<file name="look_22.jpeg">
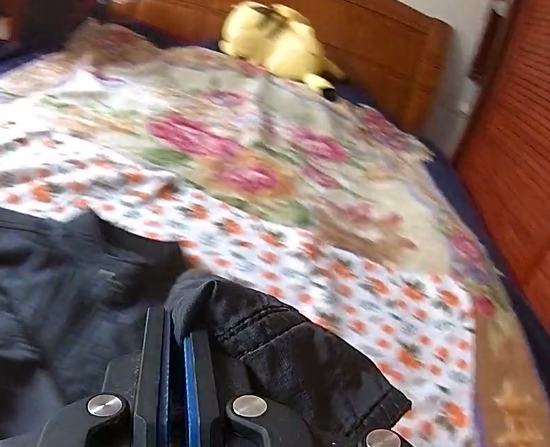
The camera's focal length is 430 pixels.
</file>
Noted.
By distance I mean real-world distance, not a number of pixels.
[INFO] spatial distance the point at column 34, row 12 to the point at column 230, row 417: 148.5 cm.
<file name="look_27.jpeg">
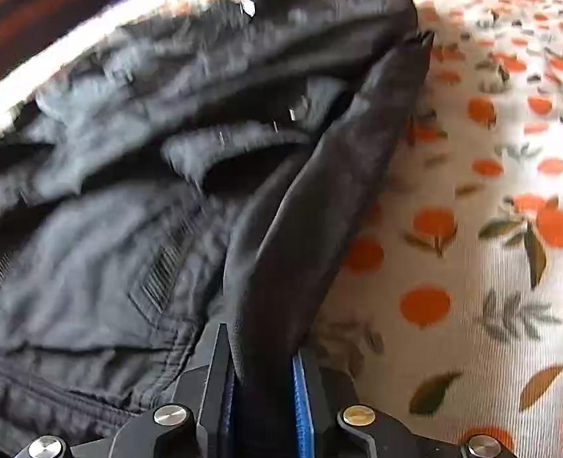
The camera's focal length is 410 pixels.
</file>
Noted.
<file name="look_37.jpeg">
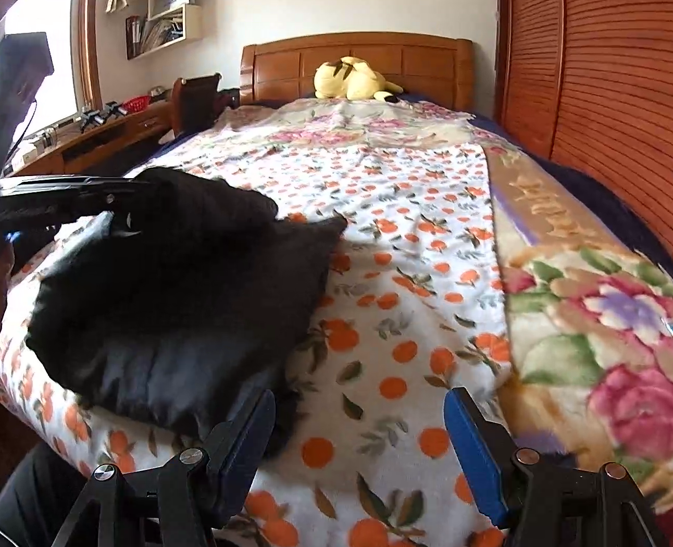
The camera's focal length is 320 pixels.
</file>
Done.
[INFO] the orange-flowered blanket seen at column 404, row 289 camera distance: 31.2 cm.
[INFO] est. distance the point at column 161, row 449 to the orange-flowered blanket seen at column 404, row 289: 26.1 cm.
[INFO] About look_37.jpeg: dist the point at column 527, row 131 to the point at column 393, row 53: 108.2 cm.
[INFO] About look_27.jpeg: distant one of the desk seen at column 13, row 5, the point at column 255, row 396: The desk seen at column 13, row 5.
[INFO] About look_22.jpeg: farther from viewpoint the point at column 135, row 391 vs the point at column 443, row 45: The point at column 443, row 45.
